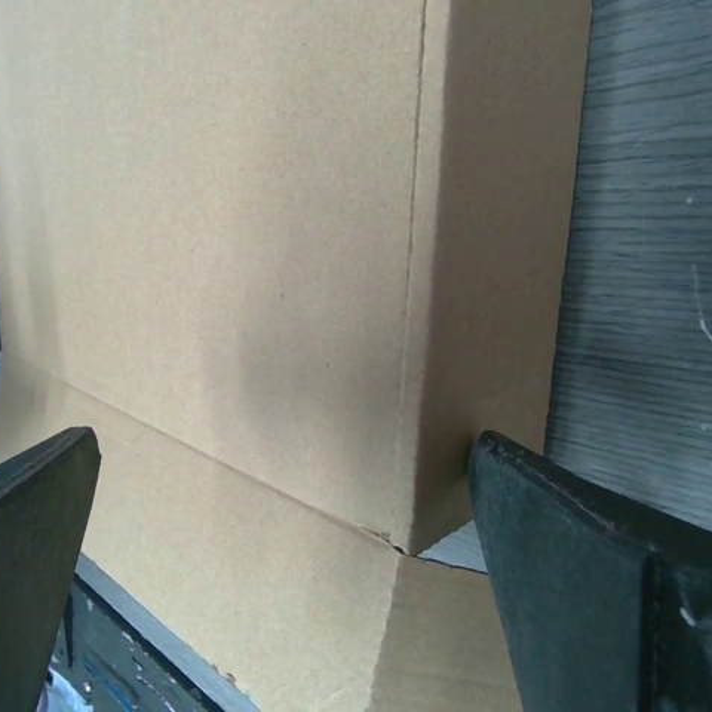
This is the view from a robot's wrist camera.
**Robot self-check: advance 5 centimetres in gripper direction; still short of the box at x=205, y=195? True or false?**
True.

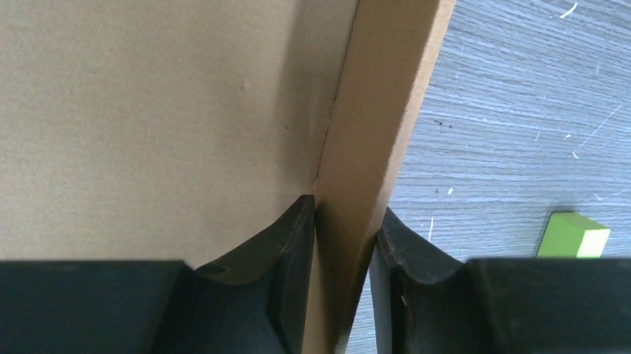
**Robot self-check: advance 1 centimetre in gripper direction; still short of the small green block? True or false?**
True.

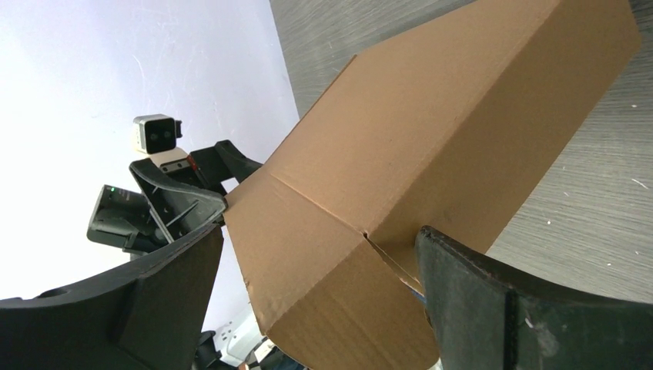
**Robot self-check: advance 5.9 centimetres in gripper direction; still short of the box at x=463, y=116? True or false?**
False.

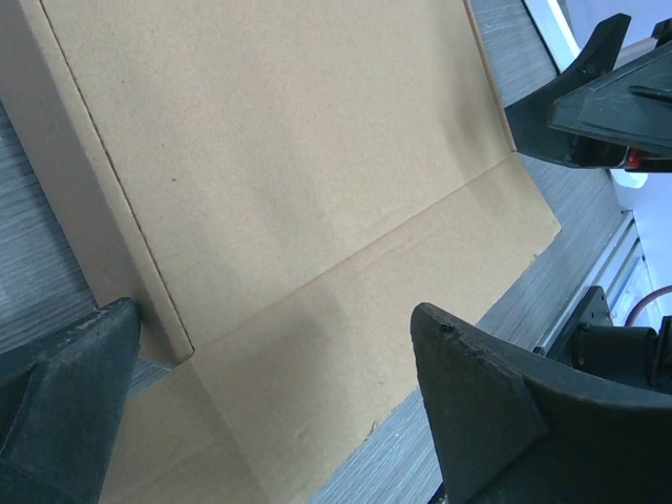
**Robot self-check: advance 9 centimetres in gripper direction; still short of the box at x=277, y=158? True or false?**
False.

